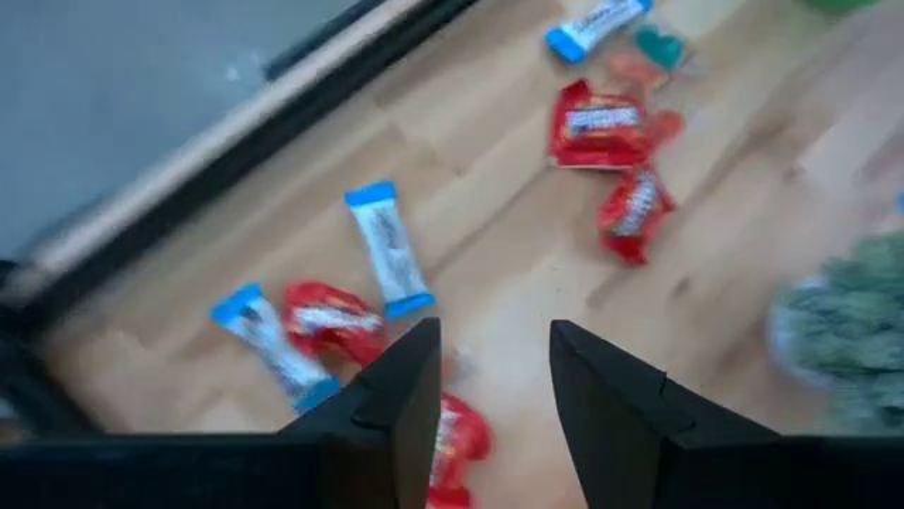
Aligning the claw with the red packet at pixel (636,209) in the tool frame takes 11.9 centimetres right and 2.4 centimetres down.
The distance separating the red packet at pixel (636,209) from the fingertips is 25.6 centimetres.
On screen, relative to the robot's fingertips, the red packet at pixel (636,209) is higher.
